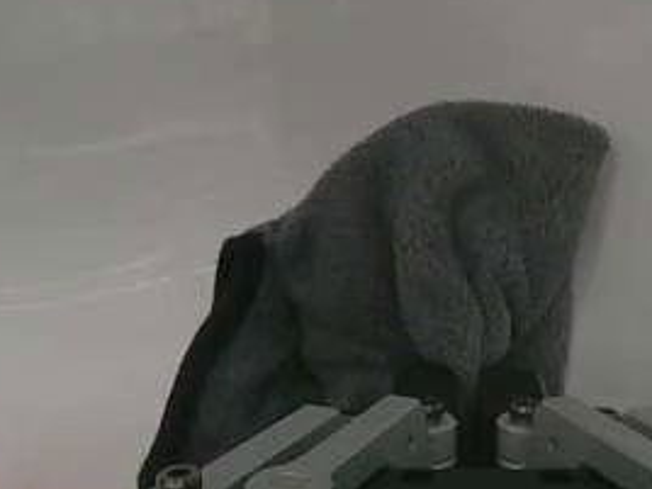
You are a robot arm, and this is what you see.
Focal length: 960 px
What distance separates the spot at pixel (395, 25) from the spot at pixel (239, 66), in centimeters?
Approximately 4.2 cm.
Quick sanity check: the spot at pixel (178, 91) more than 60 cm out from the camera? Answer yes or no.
no
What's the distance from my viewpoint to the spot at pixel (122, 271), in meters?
0.279 m.
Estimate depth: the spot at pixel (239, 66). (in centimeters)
The camera is 24.5 cm from the spot at pixel (239, 66).
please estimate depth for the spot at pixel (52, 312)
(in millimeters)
Maybe 287 mm.
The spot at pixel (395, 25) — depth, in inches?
It's roughly 9.2 in from the lens.
